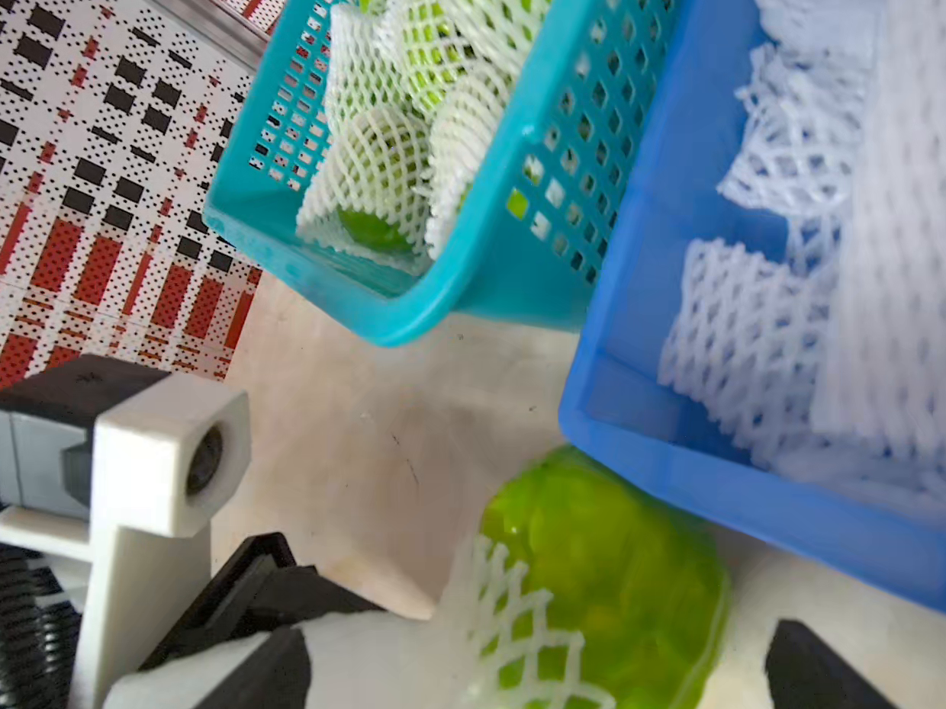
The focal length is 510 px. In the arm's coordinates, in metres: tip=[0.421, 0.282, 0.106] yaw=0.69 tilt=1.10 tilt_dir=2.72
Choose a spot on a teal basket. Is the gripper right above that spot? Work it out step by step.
Teal basket: pixel (519, 263)
Spot straight below the gripper: (659, 660)
Offset right in the picture ≈ -0.017 m
Offset up in the picture ≈ 0.102 m
Picture right, in the arm's axes = (cos(yaw), sin(yaw)) = (cos(0.69), sin(0.69)) = (0.771, 0.637)
Picture up, in the arm's axes = (-sin(yaw), cos(yaw)) = (-0.637, 0.771)
Move = offset right × picture right + offset up × picture up = -0.017 × (0.771, 0.637) + 0.102 × (-0.637, 0.771) = (-0.078, 0.068) m
Goal = tip + move = (0.421, 0.282) + (-0.078, 0.068) = (0.343, 0.350) m
Length of the move = √((-0.078)² + 0.068²) = 0.103 m
Lined up (within 0.02 m)? 0.103 ≥ 0.02, so no
